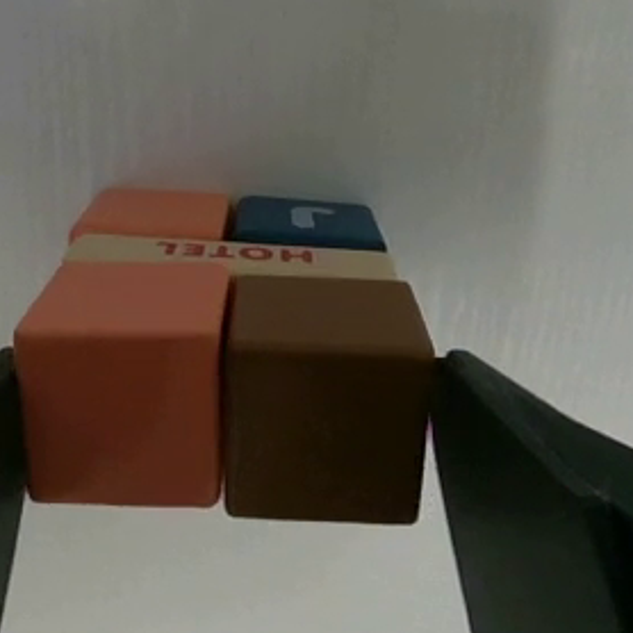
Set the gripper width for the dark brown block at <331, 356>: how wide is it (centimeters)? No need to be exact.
3
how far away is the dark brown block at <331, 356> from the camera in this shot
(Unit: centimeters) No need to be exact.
13
